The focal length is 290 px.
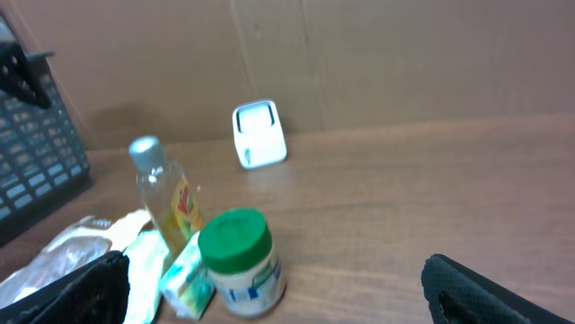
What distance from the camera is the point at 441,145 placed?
0.48 m

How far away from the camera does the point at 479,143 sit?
459mm

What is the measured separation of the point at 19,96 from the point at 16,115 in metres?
0.23

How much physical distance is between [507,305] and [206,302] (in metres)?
0.29

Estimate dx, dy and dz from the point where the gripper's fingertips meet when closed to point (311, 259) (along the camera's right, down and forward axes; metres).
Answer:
(0.030, 0.077, 0.233)

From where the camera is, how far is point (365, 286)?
11.11 inches

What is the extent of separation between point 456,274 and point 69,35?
0.96 meters

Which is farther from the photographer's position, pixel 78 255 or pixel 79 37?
pixel 79 37

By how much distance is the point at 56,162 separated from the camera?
57.6cm

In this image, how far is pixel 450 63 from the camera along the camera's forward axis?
0.51 m

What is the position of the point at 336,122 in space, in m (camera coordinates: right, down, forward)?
(0.111, -0.082, 0.630)

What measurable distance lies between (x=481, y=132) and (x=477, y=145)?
0.163ft

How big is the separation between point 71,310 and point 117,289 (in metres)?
0.02

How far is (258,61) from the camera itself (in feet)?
2.02

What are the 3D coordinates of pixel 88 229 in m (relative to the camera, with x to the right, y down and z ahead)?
(-0.291, 0.101, 0.428)

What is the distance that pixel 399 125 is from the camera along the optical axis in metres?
0.58

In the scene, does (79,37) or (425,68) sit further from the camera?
(79,37)

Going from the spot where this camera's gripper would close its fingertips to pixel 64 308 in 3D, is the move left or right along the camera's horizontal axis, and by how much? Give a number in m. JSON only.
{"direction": "left", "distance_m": 0.051}

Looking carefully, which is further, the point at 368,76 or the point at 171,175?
the point at 368,76

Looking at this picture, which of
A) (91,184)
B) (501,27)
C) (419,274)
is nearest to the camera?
(419,274)

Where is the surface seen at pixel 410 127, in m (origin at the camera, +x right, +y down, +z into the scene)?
(0.244, -0.065, 0.565)

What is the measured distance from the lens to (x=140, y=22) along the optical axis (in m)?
0.66

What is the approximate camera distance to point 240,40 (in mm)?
605

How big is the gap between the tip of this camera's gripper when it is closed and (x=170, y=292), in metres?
0.23

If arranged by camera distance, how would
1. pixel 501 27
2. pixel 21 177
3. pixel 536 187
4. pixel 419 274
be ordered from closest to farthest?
pixel 419 274, pixel 536 187, pixel 501 27, pixel 21 177

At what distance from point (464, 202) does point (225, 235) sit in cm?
28.7

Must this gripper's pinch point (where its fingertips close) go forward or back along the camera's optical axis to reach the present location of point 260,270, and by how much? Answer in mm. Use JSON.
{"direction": "forward", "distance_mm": 163}
